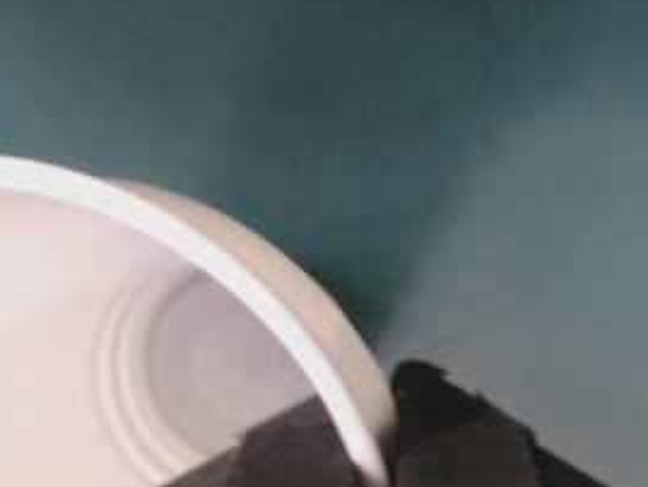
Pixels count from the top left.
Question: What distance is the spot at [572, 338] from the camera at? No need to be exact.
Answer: Roughly 20 centimetres.

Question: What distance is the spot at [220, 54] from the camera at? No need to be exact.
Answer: Roughly 20 centimetres.

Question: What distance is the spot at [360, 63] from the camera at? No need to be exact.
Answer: Roughly 20 centimetres.

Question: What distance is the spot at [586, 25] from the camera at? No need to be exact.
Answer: Roughly 19 centimetres.

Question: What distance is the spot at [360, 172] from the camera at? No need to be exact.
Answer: Roughly 20 centimetres.

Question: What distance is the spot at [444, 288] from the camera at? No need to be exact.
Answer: Roughly 20 centimetres.

